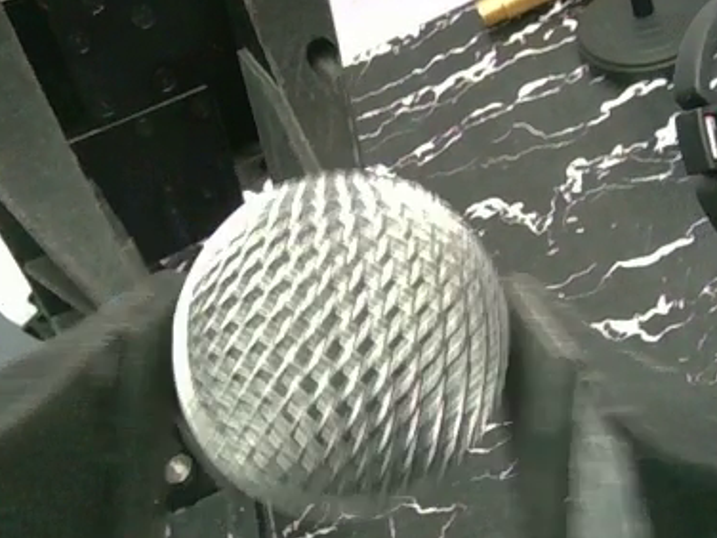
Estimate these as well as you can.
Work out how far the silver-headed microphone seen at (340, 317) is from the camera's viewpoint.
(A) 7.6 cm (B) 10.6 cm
(B) 10.6 cm
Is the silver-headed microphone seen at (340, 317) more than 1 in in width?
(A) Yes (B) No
(A) Yes
